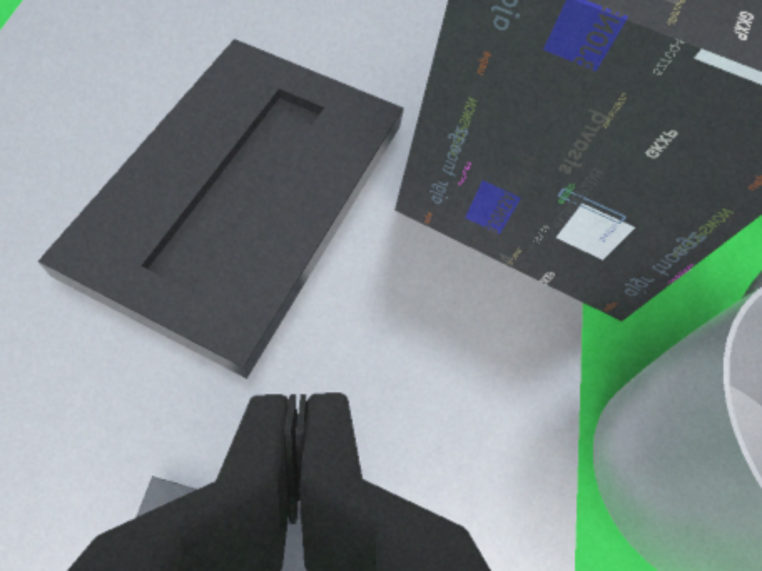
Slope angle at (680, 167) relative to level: 90 degrees
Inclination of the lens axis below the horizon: 62 degrees
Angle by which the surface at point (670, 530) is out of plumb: 4 degrees
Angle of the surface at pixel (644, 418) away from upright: 4 degrees
